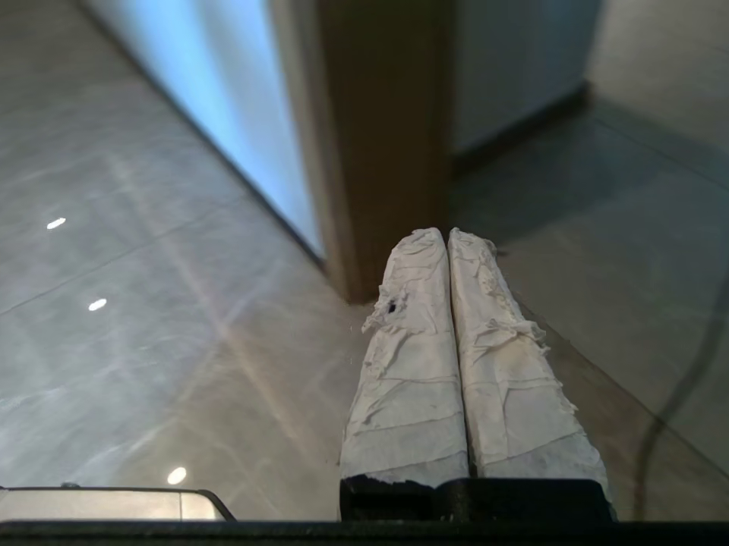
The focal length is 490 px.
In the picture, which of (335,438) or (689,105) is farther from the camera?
(689,105)

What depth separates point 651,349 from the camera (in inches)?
33.43

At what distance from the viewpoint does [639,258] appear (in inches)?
38.85

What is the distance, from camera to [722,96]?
1.35 metres

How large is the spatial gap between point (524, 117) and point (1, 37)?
6.107 feet

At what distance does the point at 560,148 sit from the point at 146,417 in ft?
3.65

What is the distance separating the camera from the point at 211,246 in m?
1.08

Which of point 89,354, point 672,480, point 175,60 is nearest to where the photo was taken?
point 672,480

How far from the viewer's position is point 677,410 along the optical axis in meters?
0.77

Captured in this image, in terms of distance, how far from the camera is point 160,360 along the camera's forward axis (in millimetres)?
905

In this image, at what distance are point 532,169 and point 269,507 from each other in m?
0.94

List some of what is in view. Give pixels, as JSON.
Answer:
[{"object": "cable", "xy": [725, 287]}]

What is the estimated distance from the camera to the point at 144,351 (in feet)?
3.02

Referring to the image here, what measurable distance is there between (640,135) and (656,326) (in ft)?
2.07

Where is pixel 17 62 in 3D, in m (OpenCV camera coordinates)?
(-1.149, -0.699, 1.704)

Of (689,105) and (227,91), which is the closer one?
(227,91)

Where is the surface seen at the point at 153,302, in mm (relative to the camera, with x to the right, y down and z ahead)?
(-412, 57, 993)

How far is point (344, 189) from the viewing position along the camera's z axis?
2.414ft
